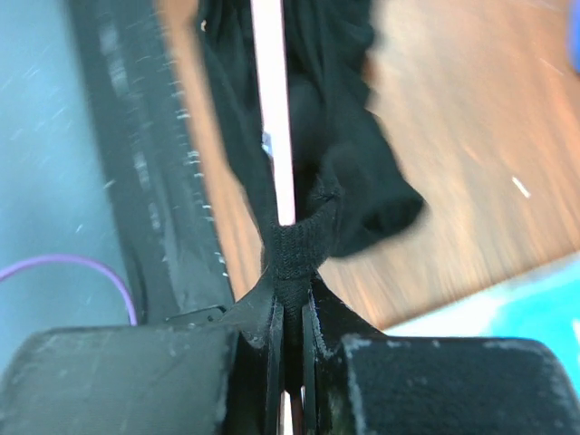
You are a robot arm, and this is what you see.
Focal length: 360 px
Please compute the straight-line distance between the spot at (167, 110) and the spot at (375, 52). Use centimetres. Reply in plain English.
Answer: 21.9 cm or so.
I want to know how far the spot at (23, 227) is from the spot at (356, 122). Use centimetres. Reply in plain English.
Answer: It comes to 39.6 cm.
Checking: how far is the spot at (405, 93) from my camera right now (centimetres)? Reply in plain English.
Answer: I'd say 32.5 cm.
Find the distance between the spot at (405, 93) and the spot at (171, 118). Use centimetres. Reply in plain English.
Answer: roughly 23.7 cm
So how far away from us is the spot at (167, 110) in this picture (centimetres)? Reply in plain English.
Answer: Approximately 37.5 cm.
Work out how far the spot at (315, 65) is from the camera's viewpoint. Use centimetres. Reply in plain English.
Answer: Depth: 31.5 cm.
